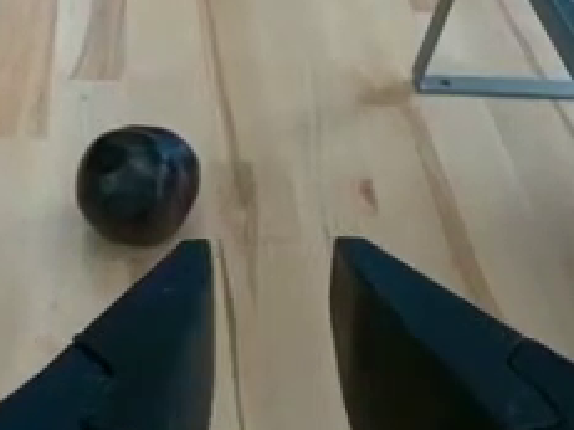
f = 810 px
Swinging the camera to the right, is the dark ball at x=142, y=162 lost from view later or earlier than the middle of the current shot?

earlier

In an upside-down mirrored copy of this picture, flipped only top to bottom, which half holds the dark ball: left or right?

left

